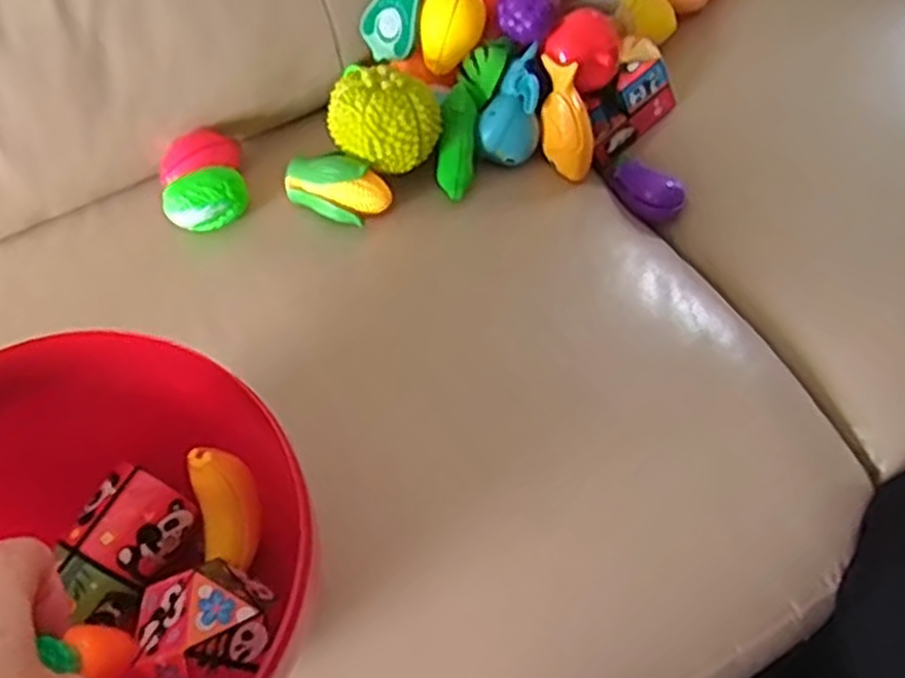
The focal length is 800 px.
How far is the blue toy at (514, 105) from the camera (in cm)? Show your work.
Edges: (529, 46), (522, 165)
Real size ≈ 9.0 cm
Size in the image = √((529 - 522)² + (165 - 46)²) = 119 px
Distance from the camera = focal length · real size / size in the image = 800 · 9.0 / 119 = 60.5 cm
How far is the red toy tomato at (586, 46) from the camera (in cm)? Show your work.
Edges: (560, 19), (615, 76)
Real size ≈ 5.9 cm
Size in the image = √((615 - 560)² + (76 - 19)²) = 79 px
Distance from the camera = focal length · real size / size in the image = 800 · 5.9 / 79 = 59.7 cm
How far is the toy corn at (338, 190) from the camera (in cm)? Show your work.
Edges: (288, 165), (388, 209)
Real size ≈ 7.9 cm
Size in the image = √((388 - 288)² + (209 - 165)²) = 109 px
Distance from the camera = focal length · real size / size in the image = 800 · 7.9 / 109 = 58.0 cm
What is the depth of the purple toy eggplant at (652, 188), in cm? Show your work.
Edges: (612, 168), (680, 213)
Real size ≈ 6.4 cm
Size in the image = √((680 - 612)² + (213 - 168)²) = 82 px
Distance from the camera = focal length · real size / size in the image = 800 · 6.4 / 82 = 62.4 cm
